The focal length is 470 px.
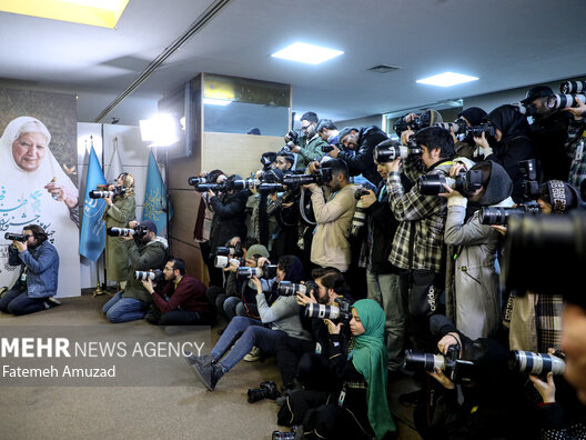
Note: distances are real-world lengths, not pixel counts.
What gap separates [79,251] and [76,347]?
2.12m

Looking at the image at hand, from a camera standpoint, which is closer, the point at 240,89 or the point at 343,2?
the point at 343,2

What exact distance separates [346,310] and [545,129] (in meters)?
1.87

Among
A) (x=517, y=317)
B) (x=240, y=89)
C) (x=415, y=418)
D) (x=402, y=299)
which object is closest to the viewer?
(x=517, y=317)

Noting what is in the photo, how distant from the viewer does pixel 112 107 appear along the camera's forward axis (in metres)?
7.74

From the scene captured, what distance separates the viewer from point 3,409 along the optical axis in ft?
10.3

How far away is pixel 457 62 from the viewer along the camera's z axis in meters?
4.71

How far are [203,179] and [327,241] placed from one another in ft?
6.38

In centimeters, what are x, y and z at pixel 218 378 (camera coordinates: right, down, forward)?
(-52, 111, 332)

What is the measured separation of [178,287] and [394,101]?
4.26 meters

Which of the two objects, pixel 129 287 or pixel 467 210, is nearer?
pixel 467 210

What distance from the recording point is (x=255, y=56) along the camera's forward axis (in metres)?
4.68

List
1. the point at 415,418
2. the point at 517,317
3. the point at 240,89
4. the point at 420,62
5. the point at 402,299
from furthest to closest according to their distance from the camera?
the point at 240,89, the point at 420,62, the point at 402,299, the point at 415,418, the point at 517,317

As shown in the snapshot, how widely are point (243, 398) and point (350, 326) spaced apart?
1.09 m

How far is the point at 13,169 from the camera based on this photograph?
5.64 meters

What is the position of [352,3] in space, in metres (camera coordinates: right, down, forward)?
(0.41, -1.48, 3.23)

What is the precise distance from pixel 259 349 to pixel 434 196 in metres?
2.08

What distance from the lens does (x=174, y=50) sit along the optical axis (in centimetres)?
457

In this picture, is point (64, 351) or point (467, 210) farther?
point (64, 351)

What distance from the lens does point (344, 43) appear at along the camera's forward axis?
415 cm

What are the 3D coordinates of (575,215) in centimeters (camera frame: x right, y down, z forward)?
(30, -1, 49)

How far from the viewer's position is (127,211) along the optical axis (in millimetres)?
5920

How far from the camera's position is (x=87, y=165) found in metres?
6.36
